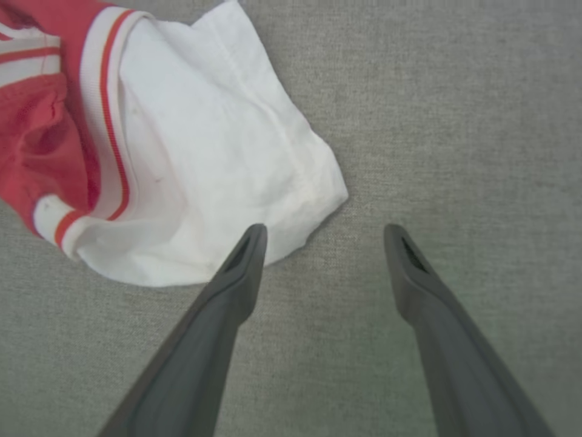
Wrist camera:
Query: what depth is pixel <153, 65> at
A: 73 millimetres
B: 218 millimetres
C: 379 millimetres
D: 126 millimetres
Result: D
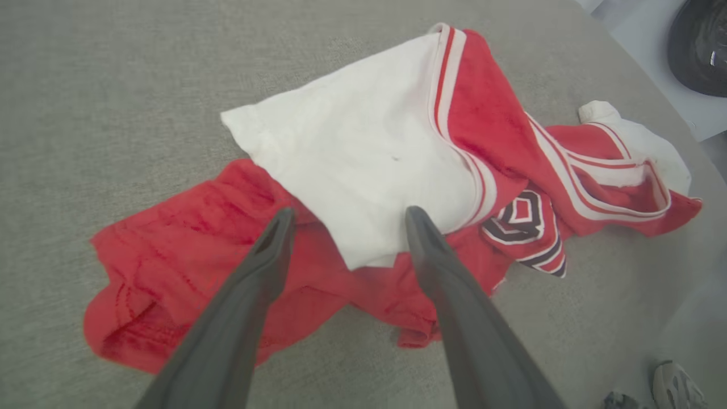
Query: what depth is pixel <477, 110> at
A: 91 millimetres
B: 30 millimetres
C: 157 millimetres
D: 52 millimetres
Result: C
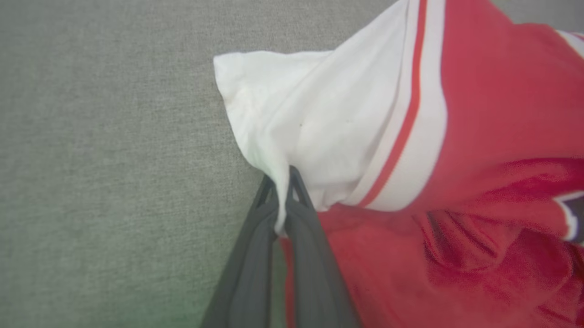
Query: what depth is pixel <152, 151> at
A: 58 millimetres
B: 113 millimetres
C: 30 millimetres
Result: B
